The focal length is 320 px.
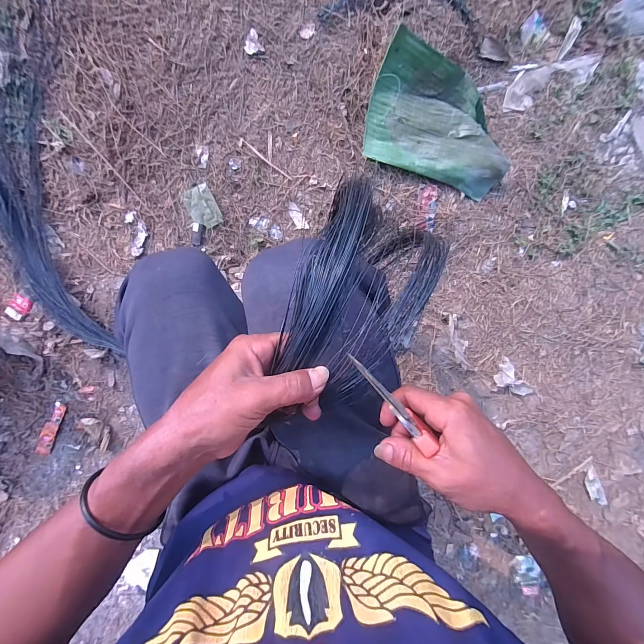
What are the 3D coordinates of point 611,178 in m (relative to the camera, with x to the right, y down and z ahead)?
(0.601, -0.298, 0.671)

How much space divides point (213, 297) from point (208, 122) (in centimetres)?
38.2

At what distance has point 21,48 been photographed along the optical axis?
55.5 centimetres

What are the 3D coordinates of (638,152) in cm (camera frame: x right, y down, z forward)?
(66.1, -35.4, 67.4)

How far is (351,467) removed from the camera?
1.081ft

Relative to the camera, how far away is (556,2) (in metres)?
0.621

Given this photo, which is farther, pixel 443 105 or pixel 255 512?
pixel 443 105

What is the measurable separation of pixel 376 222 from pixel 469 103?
272 mm

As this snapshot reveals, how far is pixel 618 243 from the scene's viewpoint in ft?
2.228

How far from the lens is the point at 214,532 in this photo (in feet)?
0.957

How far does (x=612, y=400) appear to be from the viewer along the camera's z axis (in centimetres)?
71.1

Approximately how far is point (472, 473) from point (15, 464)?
33.65 inches

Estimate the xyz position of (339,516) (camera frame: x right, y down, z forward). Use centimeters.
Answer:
(1.4, 15.9, 26.4)

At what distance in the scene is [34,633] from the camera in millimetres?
221

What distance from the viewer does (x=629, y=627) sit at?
0.775 ft

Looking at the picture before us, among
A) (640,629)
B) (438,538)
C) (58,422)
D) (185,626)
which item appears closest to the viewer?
(185,626)

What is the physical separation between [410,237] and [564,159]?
0.351 m

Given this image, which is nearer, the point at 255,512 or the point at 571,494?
the point at 255,512

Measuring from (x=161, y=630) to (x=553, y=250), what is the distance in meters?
0.817

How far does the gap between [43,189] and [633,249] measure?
1175 mm

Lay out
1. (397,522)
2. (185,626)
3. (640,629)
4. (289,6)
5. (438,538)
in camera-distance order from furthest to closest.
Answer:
(438,538) > (289,6) > (397,522) > (640,629) > (185,626)

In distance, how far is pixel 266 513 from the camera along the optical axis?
0.286m

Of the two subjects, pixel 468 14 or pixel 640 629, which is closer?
pixel 640 629
